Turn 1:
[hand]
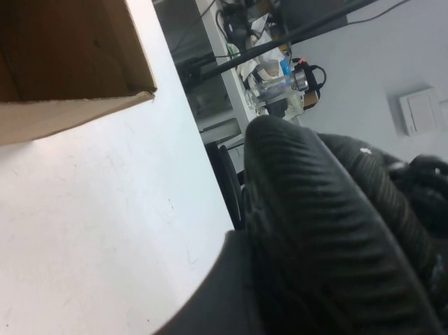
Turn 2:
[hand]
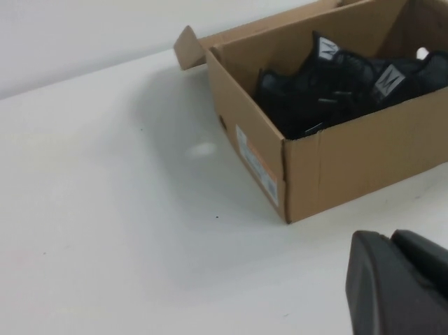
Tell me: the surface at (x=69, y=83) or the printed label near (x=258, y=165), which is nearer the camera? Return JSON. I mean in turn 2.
{"answer": "printed label near (x=258, y=165)"}

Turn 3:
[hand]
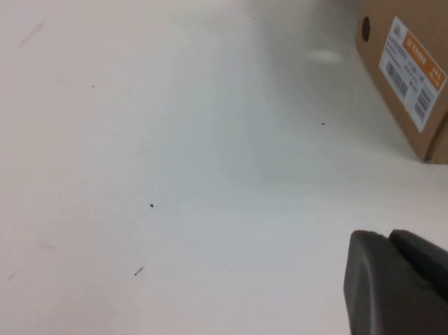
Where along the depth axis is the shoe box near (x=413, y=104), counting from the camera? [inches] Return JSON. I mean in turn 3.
{"answer_in": 13.5}

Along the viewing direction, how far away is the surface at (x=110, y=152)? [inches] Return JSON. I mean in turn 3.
{"answer_in": 12.5}

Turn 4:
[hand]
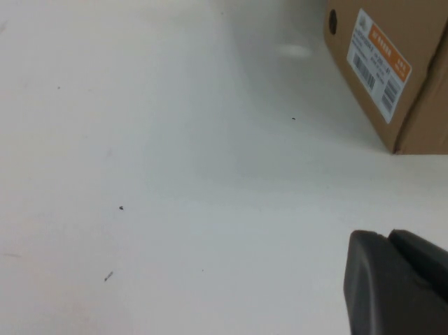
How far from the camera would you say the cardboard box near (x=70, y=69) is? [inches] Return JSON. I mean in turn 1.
{"answer_in": 14.1}

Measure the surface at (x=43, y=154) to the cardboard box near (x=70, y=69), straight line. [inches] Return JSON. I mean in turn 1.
{"answer_in": 3.3}

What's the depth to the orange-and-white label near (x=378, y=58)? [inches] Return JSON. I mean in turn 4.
{"answer_in": 13.8}

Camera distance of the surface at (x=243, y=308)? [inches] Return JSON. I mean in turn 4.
{"answer_in": 9.1}

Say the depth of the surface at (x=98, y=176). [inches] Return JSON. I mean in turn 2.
{"answer_in": 23.0}

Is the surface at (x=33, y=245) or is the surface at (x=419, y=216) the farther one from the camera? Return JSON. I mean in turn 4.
{"answer": "surface at (x=419, y=216)"}

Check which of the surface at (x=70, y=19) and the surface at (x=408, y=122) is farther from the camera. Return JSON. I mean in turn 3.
{"answer": "surface at (x=70, y=19)"}

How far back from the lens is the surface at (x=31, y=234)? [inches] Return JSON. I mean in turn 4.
{"answer_in": 10.2}

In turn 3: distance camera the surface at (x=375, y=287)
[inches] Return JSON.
{"answer_in": 3.1}

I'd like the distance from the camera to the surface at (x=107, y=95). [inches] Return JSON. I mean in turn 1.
{"answer_in": 13.9}

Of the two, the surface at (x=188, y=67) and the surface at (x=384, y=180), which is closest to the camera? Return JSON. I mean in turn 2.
{"answer": "surface at (x=384, y=180)"}

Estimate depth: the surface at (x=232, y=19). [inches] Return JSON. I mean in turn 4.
{"answer_in": 19.9}

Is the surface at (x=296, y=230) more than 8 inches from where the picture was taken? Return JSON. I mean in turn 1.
{"answer": false}

